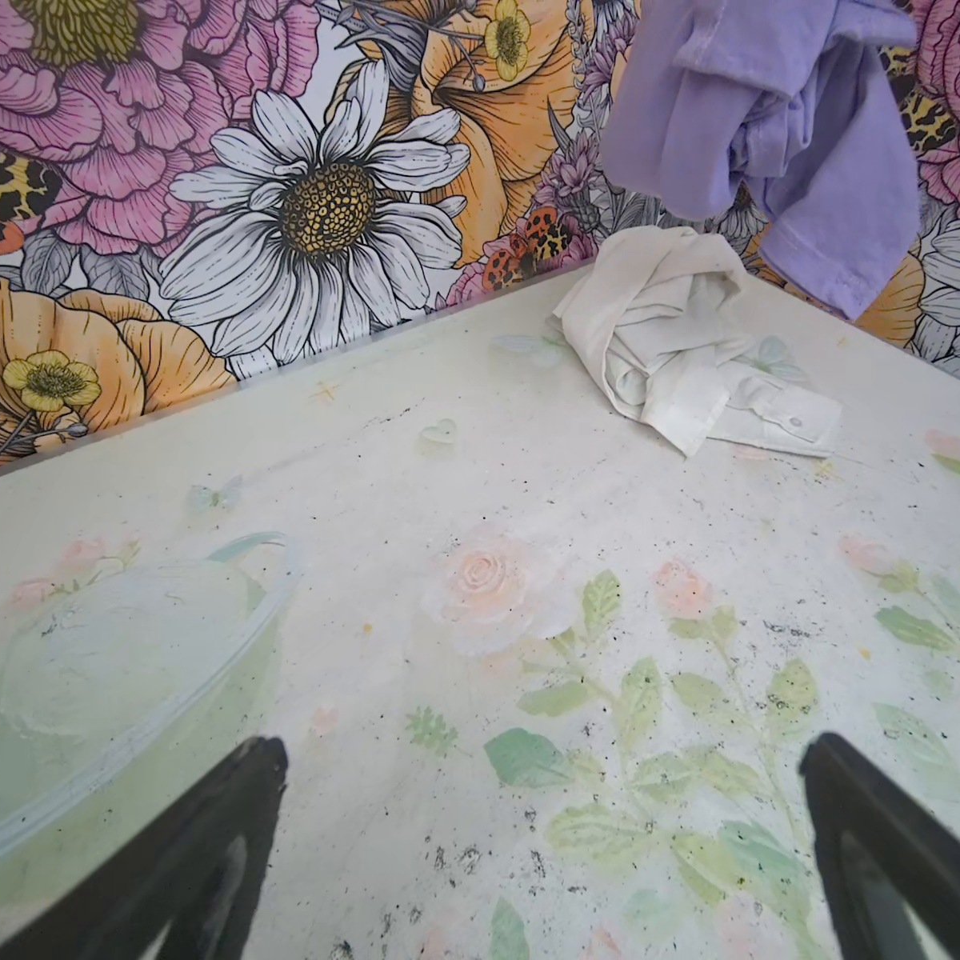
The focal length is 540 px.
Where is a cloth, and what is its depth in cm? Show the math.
Pixel: (646, 322)
Edge pixels: (610, 237), (753, 446)
Size in the image = √((753 − 610)² + (446 − 237)²) = 253 px
Real size ≈ 27.4 cm
Depth = focal length × real size ÷ size in the image = 540 × 27.4 ÷ 253 = 58.5 cm
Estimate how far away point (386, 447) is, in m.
0.499
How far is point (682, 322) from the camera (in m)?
0.539
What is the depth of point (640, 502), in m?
0.464
